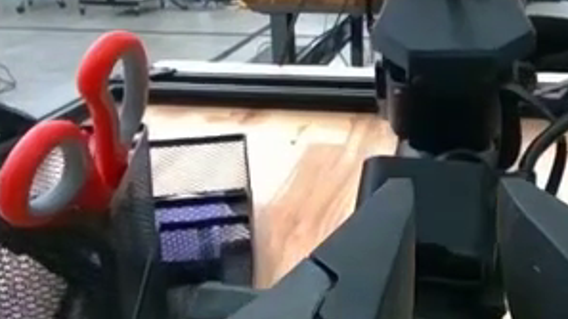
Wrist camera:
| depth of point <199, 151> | 46.9 centimeters. |
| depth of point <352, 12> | 158.3 centimeters. |
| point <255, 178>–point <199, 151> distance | 7.1 centimeters. |
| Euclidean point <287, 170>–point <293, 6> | 115.6 centimeters. |
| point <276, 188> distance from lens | 50.7 centimeters. |
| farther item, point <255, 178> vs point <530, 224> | Point <255, 178>. |
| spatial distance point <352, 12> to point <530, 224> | 155.8 centimeters. |
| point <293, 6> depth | 161.7 centimeters. |
